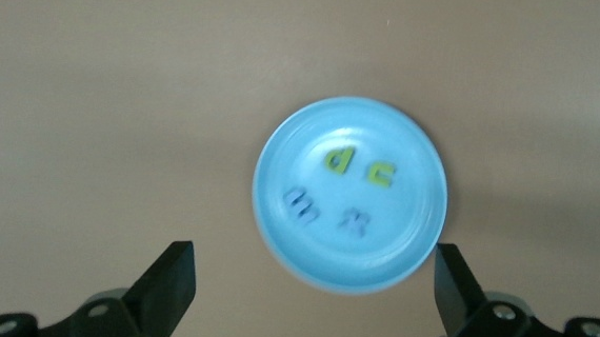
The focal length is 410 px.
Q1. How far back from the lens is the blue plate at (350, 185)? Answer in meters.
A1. 0.437 meters

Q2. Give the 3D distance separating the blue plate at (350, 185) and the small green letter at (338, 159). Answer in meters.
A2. 0.031 meters

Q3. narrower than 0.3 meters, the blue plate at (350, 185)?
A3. yes

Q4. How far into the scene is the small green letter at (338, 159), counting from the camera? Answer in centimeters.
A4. 43.8 centimeters

